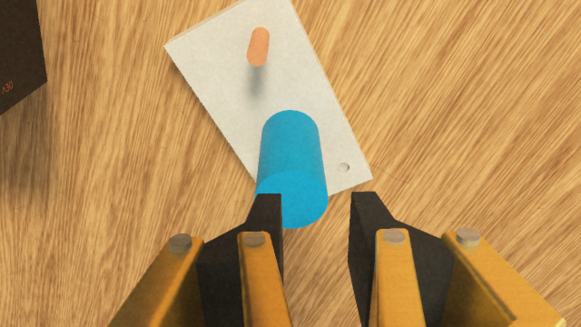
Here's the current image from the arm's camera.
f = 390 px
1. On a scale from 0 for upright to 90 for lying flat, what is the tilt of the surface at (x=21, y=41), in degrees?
0°
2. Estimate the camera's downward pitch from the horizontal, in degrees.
57°
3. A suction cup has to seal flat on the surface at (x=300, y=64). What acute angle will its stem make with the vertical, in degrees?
0°
